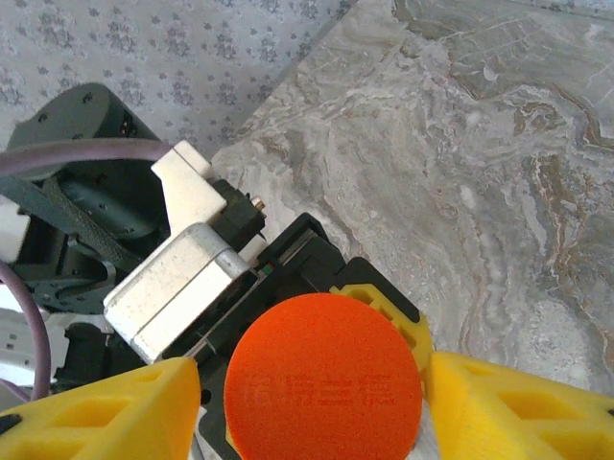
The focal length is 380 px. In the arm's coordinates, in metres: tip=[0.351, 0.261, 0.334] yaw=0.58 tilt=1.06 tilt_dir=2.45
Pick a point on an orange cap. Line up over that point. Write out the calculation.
Orange cap: at (322, 378)
Spot straight below the gripper: (312, 372)
Offset right in the image ≈ 0.003 m
Offset up in the image ≈ -0.002 m
Image right, in the arm's axes = (cos(yaw), sin(yaw)) = (cos(0.58), sin(0.58)) = (0.836, 0.548)
Image up, in the arm's axes = (-sin(yaw), cos(yaw)) = (-0.548, 0.836)
Move = offset right · image right + offset up · image up = 0.003 · (0.836, 0.548) + (-0.002) · (-0.548, 0.836) = (0.004, 0.000) m
Target = tip + move = (0.351, 0.261) + (0.004, 0.000) = (0.355, 0.261) m
Length of the move = √(0.004² + 0.000²) = 0.004 m
Lined up before the move (within 0.02 m)? 0.004 < 0.02, so yes
